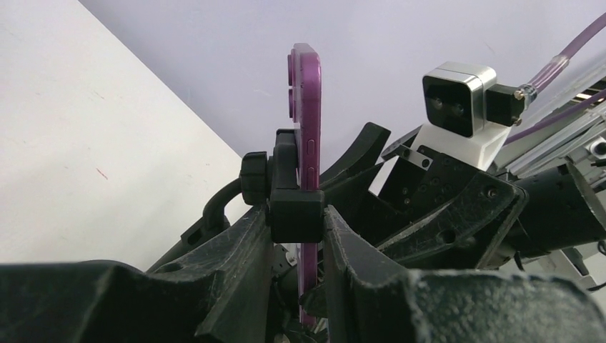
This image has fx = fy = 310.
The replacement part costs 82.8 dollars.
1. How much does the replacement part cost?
The replacement part costs 82.8 dollars.
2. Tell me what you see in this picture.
Black gripper fingers are at a black blocky object beside a thin purple item seen edge-on, with another robot arm close by.
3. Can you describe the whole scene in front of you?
Your black gripper fingers reach in from the bottom edge and meet at a black blocky object, next to a thin purple item seen from its side. Another robot arm with black parts, a white and black boxy device and purplish cables comes in from the right. A pale, plain surface fills the left, with a grey area behind it.
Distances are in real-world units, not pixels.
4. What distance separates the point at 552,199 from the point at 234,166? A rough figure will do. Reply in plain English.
That's roughly 51cm.
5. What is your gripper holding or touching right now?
A black blocky object
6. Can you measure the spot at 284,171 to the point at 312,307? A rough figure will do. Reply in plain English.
I get 7cm.
